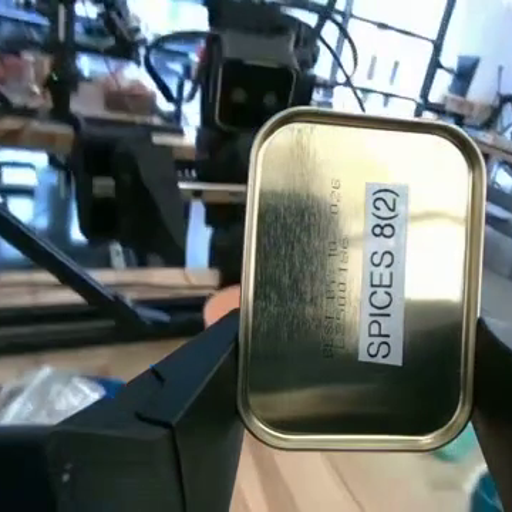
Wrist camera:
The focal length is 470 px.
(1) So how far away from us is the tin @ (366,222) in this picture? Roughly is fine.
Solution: 0.09m
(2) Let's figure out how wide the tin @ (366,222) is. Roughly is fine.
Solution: 0.05m
